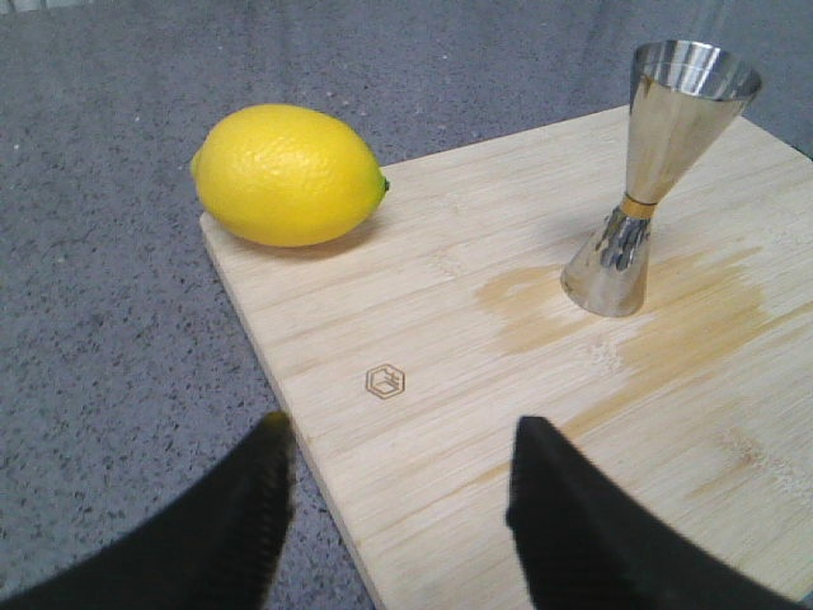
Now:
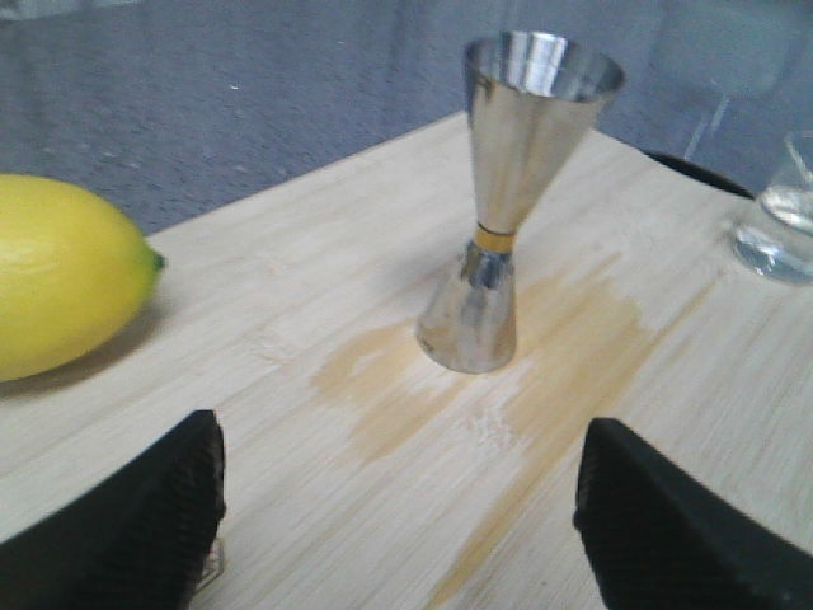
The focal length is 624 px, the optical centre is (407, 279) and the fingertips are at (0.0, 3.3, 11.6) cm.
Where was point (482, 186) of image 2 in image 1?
[632, 163]
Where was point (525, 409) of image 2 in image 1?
[636, 349]
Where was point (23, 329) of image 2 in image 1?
[304, 212]
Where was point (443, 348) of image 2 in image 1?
[580, 291]
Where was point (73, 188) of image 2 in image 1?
[338, 123]
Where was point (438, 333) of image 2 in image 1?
[578, 279]
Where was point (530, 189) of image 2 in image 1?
[671, 170]
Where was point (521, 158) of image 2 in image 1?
[666, 142]
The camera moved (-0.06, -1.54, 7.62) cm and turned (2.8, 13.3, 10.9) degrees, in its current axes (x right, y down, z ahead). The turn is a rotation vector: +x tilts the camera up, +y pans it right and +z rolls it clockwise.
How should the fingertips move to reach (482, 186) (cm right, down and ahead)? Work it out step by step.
Match in image 1: (632, 163)
Lens distortion: small, but the parallax is too slight for a reliable depth
Estimated depth ≈ 19.5 cm
Right of the camera = (x - centre x) · depth / focal length = (482 - 407) · 19.5 / 624 = 2.3 cm
Down from the camera = (y - centre y) · depth / focal length = (186 - 279) · 19.5 / 624 = -2.9 cm
Offset = (right, down, depth) - fingertips = (2.3, -2.9, 19.5) - (0.0, 3.3, 11.6) = (2.3, -6.2, 7.9) cm
Between the fingers? no
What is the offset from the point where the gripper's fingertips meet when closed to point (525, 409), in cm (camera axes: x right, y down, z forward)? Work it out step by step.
Match in image 1: (636, 349)
Lens distortion: small
With the camera's turn undone = (636, 349) rotated by (-2.8, -13.3, -10.9) degrees = (495, 346)
Disparity in y = 346 - 409 = -63 px
Pixels from centre = 346 - 279 = 67 px
Depth = (focal length · move down - pixels from centre · move ahead) / disparity = (624 · (-1.54) - 67 · 7.62) / (-63) = (-960.96 - 510.54) / (-63) = -1471.5 / (-63) = 23.4 cm
Right of the camera = (x - centre x) · depth / focal length = (525 - 407) · 23.4 / 624 = 4.4 cm
Down from the camera = (y - centre y) · depth / focal length = (409 - 279) · 23.4 / 624 = 4.9 cm
Offset = (right, down, depth) - fingertips = (4.4, 4.9, 23.4) - (0.0, 3.3, 11.6) = (4.4, 1.6, 11.8) cm
Between the fingers? no
